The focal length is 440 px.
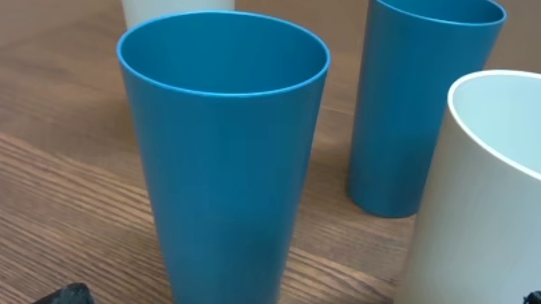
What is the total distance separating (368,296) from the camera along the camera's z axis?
0.937 feet

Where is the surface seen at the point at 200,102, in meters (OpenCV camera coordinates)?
(-0.025, -0.018, 0.158)

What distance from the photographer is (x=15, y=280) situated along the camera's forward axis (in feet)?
0.94

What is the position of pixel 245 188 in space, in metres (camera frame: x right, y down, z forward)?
(-0.010, 0.015, 0.185)

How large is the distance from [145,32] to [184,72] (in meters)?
0.03

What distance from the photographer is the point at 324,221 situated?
1.116ft

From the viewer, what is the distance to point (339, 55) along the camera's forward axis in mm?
602

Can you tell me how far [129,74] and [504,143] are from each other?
0.17 m

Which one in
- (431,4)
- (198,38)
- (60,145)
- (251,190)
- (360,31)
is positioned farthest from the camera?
(360,31)

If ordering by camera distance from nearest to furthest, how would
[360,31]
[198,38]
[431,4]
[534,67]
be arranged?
[198,38]
[431,4]
[534,67]
[360,31]

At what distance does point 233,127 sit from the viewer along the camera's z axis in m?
0.16

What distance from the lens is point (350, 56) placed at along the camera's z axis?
599 mm

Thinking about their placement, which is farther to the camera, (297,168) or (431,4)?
(431,4)

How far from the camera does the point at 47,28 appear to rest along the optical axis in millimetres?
601

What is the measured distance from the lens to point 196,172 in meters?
0.18

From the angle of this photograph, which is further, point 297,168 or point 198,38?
point 198,38

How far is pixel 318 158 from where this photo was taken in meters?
0.41

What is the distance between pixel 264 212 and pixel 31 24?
0.52m

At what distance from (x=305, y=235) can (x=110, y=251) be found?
13.8 cm

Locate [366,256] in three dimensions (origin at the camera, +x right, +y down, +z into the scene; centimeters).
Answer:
(7.1, 7.7, 31.4)

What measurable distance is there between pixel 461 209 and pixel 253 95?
0.09 metres

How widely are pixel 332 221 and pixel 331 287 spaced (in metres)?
0.06

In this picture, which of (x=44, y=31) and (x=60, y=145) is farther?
(x=44, y=31)
